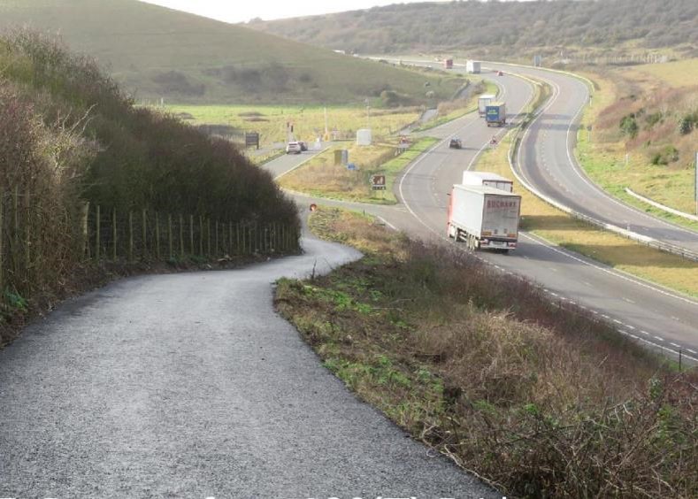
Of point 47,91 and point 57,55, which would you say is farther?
point 57,55

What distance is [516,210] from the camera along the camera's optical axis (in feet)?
167

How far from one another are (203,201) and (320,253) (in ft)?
35.1

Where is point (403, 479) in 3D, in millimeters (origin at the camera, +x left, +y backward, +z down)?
(-535, -8242, 2250)

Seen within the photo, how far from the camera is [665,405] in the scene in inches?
370

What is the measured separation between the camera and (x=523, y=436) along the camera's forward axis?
806 centimetres

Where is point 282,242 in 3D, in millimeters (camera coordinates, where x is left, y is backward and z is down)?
(3593, -45719, -359)

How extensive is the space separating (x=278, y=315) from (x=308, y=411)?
7.37 metres

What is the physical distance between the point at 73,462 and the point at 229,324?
806cm

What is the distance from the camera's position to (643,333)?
110 feet

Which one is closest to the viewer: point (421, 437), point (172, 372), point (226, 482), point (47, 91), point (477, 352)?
point (226, 482)

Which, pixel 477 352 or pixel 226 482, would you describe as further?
pixel 477 352

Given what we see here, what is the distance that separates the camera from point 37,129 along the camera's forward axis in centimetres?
1802

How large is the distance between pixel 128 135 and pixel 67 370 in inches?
825

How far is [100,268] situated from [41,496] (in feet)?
54.8

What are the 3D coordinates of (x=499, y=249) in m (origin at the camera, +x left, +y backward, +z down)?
(-9.27, -52.06, -0.03)

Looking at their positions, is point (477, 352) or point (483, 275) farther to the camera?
point (483, 275)

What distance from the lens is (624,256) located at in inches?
2056

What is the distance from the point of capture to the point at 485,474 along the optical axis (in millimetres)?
8414

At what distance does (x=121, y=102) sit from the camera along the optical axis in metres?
36.6

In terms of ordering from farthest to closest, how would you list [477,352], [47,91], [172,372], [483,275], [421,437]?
[483,275]
[47,91]
[477,352]
[172,372]
[421,437]

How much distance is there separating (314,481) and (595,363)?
12831mm

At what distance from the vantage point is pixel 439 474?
8453 mm
